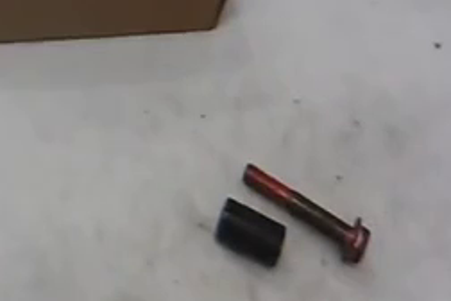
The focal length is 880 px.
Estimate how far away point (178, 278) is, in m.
0.36
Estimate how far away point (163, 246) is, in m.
0.36
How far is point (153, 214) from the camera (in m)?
0.37
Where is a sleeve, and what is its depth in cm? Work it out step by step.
Location: (253, 232)
Opposite edges: (218, 218), (281, 250)
Apparent size = √((281 - 218)² + (250 - 218)²) = 71 px
Real size ≈ 2.8 cm
Distance = focal length × real size / apparent size = 880 × 2.8 / 71 = 34.7 cm
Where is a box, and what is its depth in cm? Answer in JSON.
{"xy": [102, 0], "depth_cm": 38.5}
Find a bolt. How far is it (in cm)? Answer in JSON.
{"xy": [306, 214], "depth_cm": 37.9}
